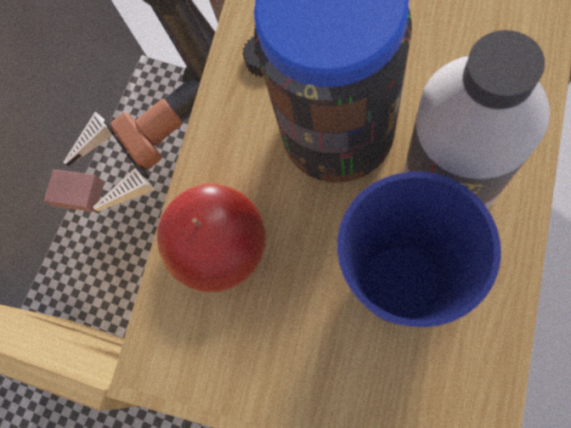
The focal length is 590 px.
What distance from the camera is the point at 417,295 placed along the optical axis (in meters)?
0.362

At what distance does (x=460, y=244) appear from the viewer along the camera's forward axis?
308 millimetres

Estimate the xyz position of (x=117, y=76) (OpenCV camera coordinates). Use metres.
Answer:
(-0.333, -0.274, 1.153)

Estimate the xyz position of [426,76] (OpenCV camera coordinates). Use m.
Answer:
(0.096, -0.094, 0.405)

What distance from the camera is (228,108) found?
1.364 feet

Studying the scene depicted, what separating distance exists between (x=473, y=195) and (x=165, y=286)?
20.8cm

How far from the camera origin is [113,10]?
1068 mm

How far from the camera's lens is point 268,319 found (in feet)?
1.220

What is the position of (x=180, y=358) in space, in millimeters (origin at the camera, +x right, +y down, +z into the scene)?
(-67, 92, 371)

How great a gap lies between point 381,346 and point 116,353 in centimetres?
40.8

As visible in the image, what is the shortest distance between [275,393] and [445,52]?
254 mm

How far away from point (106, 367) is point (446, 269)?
1.006ft

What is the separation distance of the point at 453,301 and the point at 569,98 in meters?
1.844

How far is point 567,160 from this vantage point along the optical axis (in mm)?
1849

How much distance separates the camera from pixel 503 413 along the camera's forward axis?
0.343 m

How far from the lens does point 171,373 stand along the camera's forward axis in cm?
36.9

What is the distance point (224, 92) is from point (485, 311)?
227 millimetres

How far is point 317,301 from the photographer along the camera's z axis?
37.2 cm
